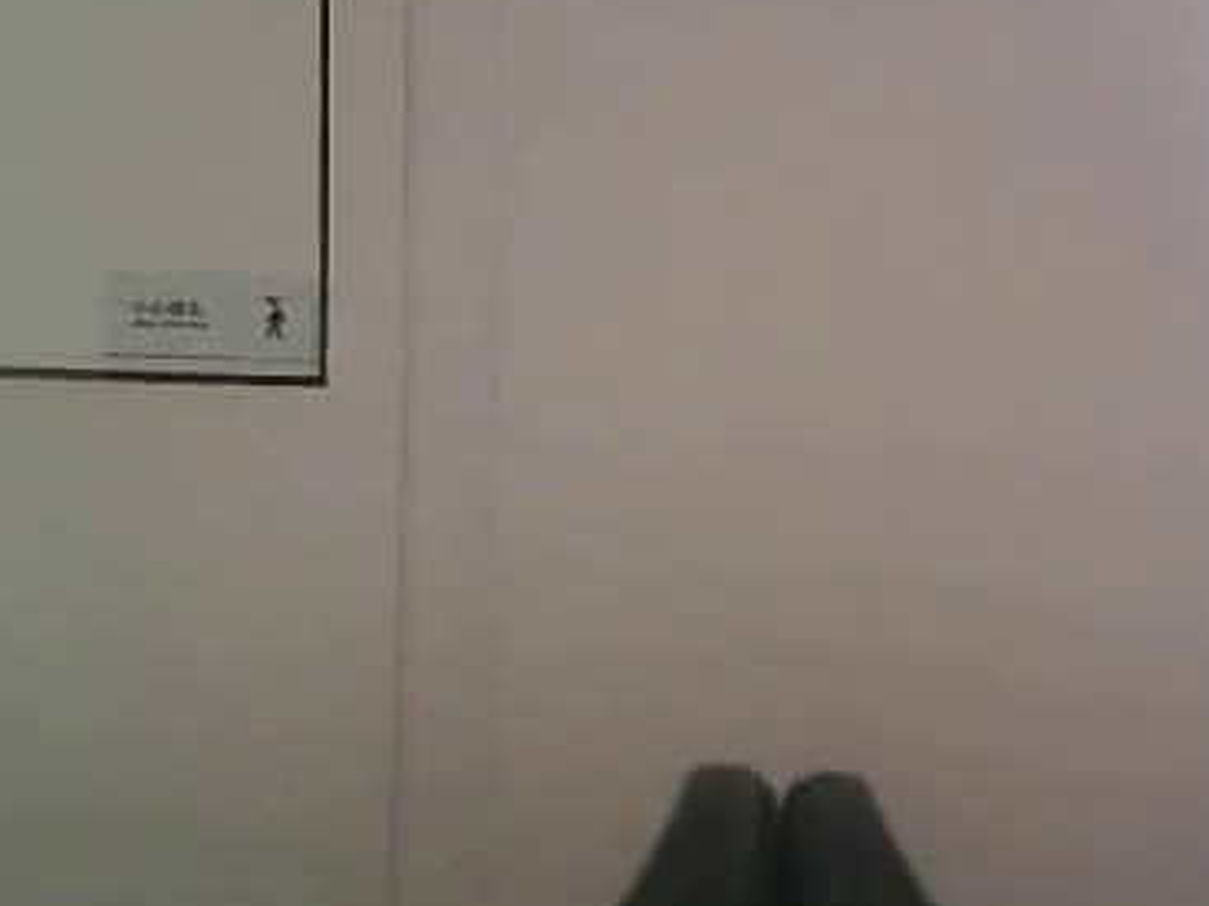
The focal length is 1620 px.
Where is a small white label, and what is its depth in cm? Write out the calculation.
Position in the image: (219, 321)
Edge pixels: (110, 322), (317, 322)
Size in the image = 317 - 110 = 207 px
Actual size: about 13.8 cm
Depth = focal length * actual size / size in the image = 1620 * 13.8 / 207 = 108.0 cm
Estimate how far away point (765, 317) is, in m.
1.10
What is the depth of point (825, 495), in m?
1.11
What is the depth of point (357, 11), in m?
1.08
